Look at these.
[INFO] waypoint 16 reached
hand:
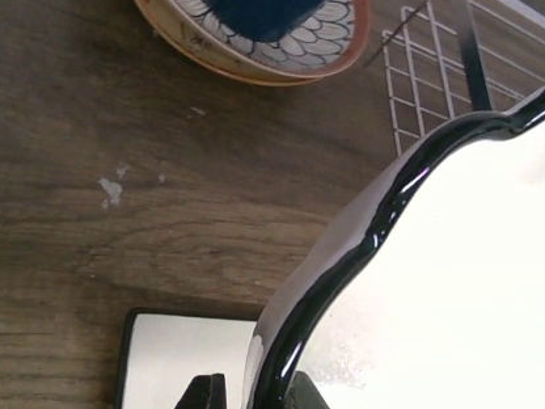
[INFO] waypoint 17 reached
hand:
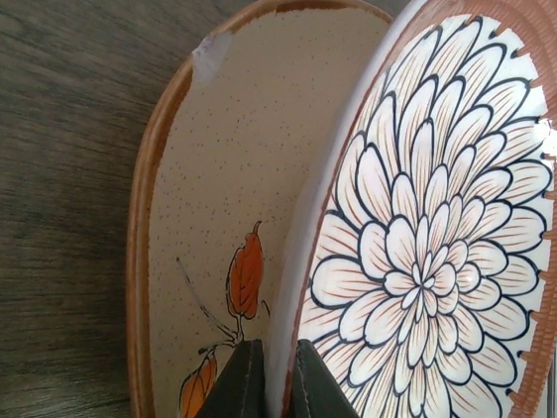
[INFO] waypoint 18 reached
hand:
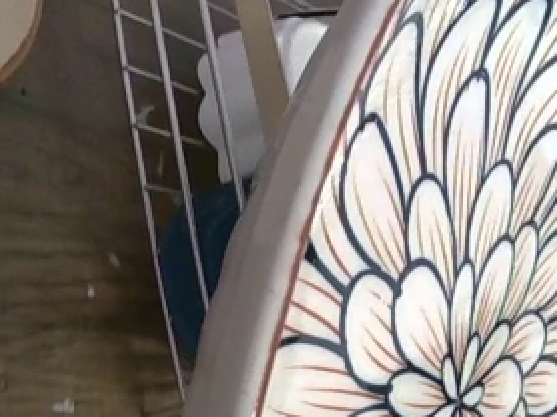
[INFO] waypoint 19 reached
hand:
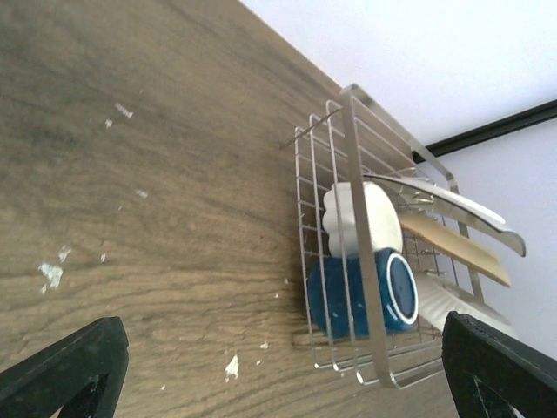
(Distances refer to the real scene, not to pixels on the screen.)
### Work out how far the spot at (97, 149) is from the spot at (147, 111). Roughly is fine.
6 centimeters.

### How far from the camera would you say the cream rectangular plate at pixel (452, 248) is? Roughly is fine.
46 centimeters.

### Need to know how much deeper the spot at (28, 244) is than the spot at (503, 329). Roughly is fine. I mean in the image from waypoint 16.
13 centimeters.

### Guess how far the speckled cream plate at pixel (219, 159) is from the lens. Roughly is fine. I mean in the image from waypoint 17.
11 centimeters.

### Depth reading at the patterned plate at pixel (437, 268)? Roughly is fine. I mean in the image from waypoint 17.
17 centimeters.

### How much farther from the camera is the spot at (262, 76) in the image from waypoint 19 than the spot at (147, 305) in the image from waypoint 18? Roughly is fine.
9 centimeters.

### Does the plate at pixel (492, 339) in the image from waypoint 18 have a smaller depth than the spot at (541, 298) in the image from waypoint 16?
No.

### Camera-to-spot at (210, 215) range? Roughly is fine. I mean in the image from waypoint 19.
32 centimeters.

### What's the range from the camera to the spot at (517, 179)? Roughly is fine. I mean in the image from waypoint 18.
18 centimeters.

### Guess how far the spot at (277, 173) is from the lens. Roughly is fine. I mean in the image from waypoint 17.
12 centimeters.

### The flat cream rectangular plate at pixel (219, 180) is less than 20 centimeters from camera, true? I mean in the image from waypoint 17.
Yes.

